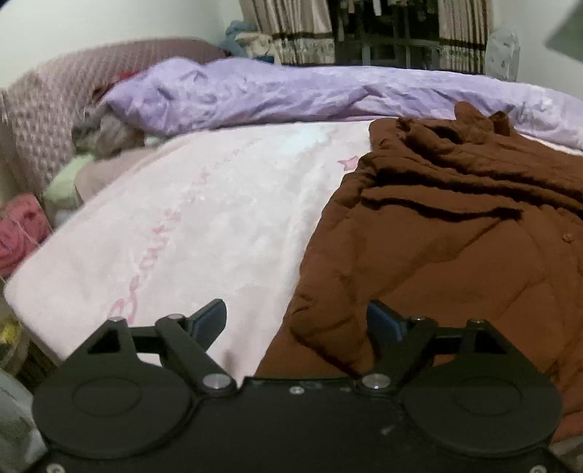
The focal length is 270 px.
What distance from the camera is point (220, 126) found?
64.1cm

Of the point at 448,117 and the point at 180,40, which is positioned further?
the point at 180,40

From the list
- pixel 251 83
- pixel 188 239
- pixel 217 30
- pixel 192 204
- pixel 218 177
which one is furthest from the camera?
pixel 217 30

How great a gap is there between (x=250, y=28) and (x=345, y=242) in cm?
277.8

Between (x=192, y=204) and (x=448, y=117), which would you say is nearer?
(x=192, y=204)

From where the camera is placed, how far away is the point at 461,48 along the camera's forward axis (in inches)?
67.15

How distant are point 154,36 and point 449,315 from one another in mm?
2212

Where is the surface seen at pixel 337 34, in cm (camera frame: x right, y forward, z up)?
(47.8, 260.7, 245.2)

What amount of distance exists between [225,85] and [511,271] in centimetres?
92.2

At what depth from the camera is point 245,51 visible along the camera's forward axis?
2.04m

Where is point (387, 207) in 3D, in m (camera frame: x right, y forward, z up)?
(0.082, 0.242, 0.027)

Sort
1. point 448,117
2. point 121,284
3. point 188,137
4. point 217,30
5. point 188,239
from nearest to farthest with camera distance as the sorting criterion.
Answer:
point 121,284 < point 188,239 < point 448,117 < point 188,137 < point 217,30

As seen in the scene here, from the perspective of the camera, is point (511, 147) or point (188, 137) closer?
point (511, 147)

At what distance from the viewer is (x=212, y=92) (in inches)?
29.79

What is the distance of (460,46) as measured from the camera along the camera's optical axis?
1.69m

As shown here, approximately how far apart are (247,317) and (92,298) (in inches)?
7.11

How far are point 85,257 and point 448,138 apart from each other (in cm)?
52.2

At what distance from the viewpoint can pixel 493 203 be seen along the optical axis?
218mm

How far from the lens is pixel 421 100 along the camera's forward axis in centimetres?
55.3

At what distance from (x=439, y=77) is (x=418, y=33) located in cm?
278.0

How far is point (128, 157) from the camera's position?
657mm

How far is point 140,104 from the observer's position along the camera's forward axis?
0.66 meters

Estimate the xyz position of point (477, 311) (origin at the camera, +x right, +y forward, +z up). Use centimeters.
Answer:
(10.8, 13.4, -4.5)
